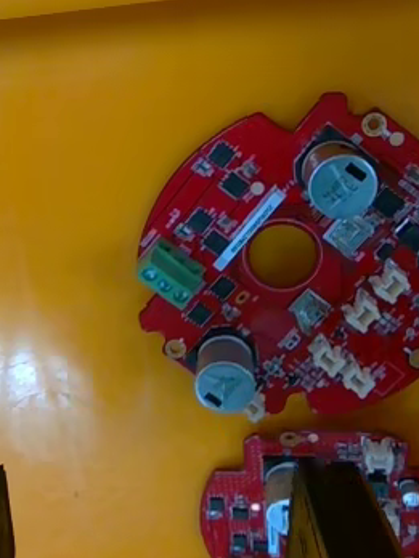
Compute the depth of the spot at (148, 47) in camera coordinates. 150 mm
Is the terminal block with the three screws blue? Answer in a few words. No, it's green.
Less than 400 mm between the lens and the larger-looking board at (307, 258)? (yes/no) Yes
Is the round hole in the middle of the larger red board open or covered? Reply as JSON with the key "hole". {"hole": "open"}
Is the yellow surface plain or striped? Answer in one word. Plain
